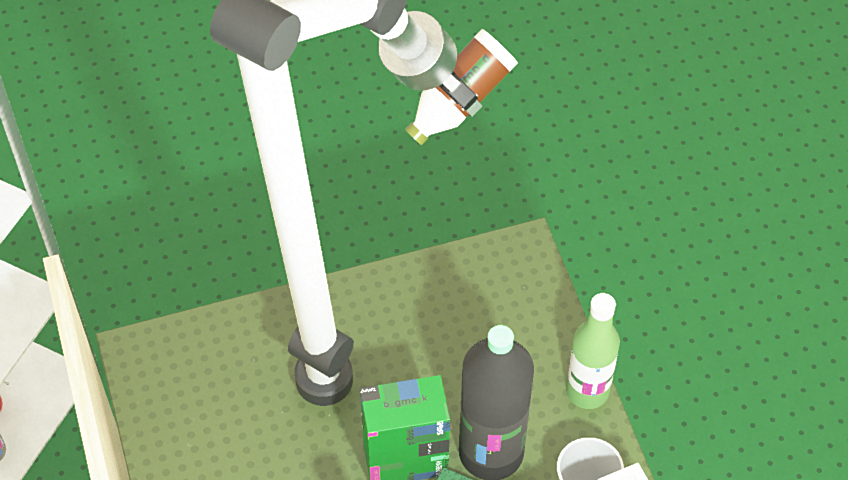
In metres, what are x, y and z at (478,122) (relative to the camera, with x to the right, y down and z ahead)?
(0.111, -0.240, 3.402)

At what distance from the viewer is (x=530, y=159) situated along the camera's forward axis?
3.35 meters

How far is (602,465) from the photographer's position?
85.14 inches

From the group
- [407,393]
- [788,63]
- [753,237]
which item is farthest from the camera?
[788,63]

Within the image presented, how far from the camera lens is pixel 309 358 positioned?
2.19 metres

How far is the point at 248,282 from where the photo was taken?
3.19 meters

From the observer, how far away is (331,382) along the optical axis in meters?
2.25

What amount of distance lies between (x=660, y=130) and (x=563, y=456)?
4.575 ft

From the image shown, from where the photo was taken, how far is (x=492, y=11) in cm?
356.2

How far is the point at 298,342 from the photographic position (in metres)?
2.19

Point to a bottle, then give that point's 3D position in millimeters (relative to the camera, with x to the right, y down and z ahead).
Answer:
(495,405), at (87, 202, 2030)

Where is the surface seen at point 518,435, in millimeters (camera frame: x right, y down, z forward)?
(121, 249, 2125)

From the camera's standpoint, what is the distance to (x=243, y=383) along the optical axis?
2291 millimetres

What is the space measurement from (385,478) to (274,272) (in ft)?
3.52

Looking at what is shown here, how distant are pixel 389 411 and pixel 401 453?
79mm

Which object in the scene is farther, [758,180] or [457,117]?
[758,180]

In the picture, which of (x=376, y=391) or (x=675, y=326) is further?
(x=675, y=326)

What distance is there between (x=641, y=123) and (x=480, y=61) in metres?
1.31
